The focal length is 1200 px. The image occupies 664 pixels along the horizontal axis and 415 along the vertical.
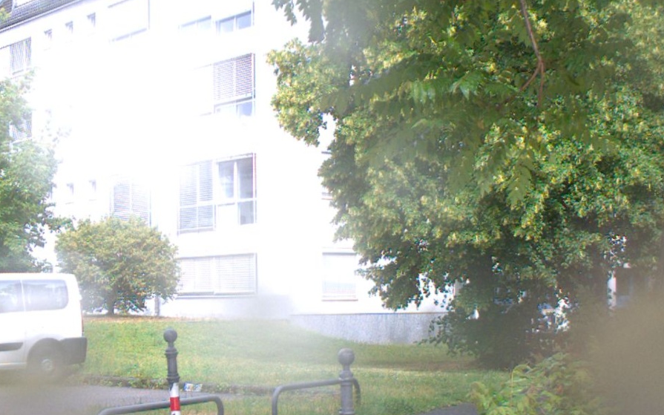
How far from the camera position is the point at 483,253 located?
2088cm

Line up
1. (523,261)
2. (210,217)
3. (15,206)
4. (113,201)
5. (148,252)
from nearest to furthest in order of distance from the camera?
(523,261) < (15,206) < (148,252) < (210,217) < (113,201)

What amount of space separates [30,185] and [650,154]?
547 inches

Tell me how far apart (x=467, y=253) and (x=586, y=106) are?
1409 centimetres

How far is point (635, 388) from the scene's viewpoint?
597 centimetres

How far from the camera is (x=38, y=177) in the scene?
1111 inches

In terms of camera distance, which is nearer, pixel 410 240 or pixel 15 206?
pixel 410 240

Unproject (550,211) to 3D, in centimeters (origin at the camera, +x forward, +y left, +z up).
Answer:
(2124, -381, -9)

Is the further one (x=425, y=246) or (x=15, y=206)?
(x=15, y=206)

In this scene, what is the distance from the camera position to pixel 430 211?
67.1ft

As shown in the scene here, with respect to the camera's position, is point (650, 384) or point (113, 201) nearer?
point (650, 384)

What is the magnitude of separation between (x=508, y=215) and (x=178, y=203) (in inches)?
897

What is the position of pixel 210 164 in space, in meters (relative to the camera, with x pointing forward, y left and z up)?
(40.71, 4.15, 1.38)

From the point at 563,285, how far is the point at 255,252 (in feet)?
49.0

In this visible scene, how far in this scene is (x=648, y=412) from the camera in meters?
5.54

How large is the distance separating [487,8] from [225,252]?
3293cm

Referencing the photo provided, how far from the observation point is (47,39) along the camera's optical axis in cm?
4927

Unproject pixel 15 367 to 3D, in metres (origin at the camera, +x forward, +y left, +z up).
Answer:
(21.03, 5.67, -2.71)

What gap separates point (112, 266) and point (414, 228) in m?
17.3

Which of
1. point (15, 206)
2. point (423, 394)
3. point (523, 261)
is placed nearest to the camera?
point (423, 394)

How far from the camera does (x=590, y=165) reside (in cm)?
2102

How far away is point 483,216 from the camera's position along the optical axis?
68.2 ft

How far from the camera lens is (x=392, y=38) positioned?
28.4 ft
